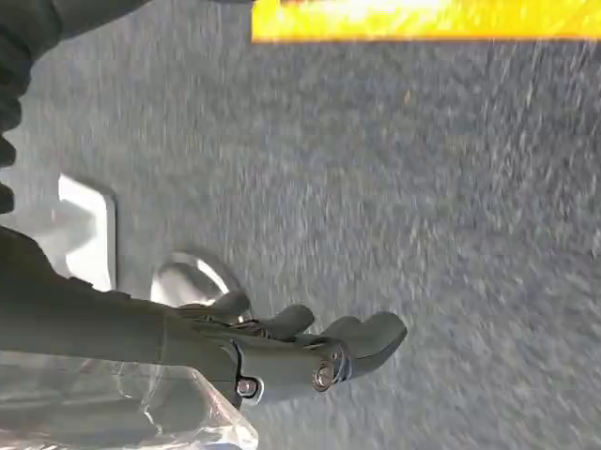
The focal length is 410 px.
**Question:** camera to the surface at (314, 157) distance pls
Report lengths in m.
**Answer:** 0.726 m

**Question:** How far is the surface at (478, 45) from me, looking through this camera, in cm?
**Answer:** 55.5 cm

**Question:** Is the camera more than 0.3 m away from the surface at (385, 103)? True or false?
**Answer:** true

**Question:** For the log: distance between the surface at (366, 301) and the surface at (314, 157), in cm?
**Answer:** 27.4 cm

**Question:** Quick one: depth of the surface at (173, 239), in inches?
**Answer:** 38.6 in

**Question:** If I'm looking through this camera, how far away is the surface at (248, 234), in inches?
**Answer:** 33.4 in

